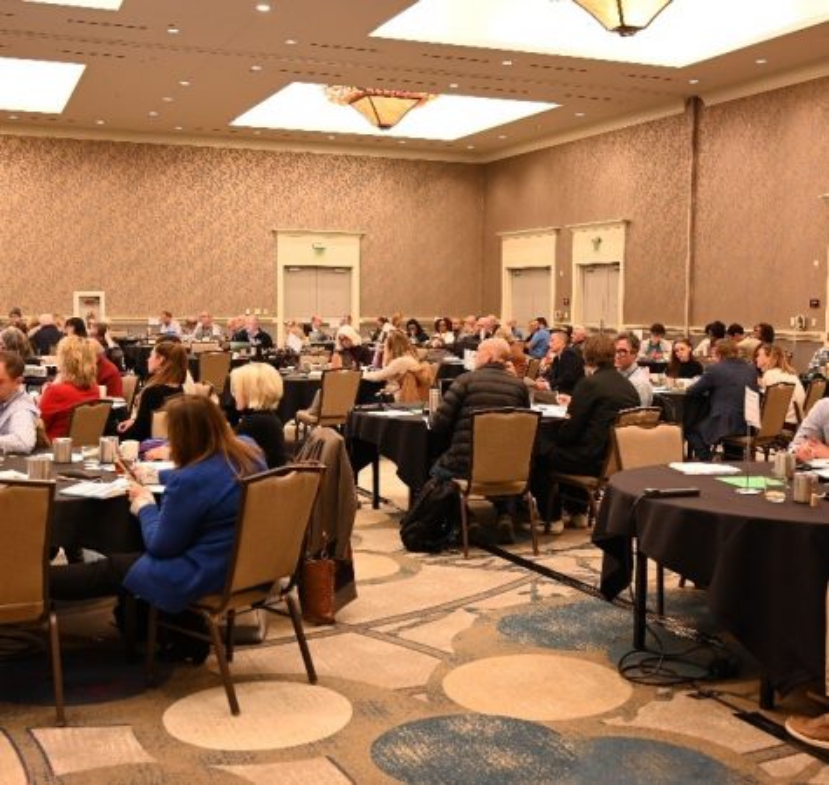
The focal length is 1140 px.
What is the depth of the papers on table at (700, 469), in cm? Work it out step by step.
Edge pixels: (669, 467), (739, 469)
Actual span ≈ 34.4 cm
Apparent span = √((739 − 669)² + (469 − 467)²) = 70 px
Depth = focal length × actual span ÷ apparent span = 1140 × 34.4 ÷ 70 = 560.2 cm
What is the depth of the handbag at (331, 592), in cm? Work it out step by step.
Edge pixels: (325, 553), (325, 624)
Actual span ≈ 35.4 cm
Apparent span = 624 − 553 = 71 px
Depth = focal length × actual span ÷ apparent span = 1140 × 35.4 ÷ 71 = 568.4 cm
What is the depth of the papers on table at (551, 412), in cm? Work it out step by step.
Edge pixels: (531, 409), (566, 410)
Actual span ≈ 26.5 cm
Apparent span = √((566 − 531)² + (410 − 409)²) = 35 px
Depth = focal length × actual span ÷ apparent span = 1140 × 26.5 ÷ 35 = 863.1 cm
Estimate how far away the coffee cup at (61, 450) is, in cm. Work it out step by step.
Edge pixels: (61, 437), (61, 463)
Actual span ≈ 13.0 cm
Apparent span = 463 − 437 = 26 px
Depth = focal length × actual span ÷ apparent span = 1140 × 13.0 ÷ 26 = 570.0 cm
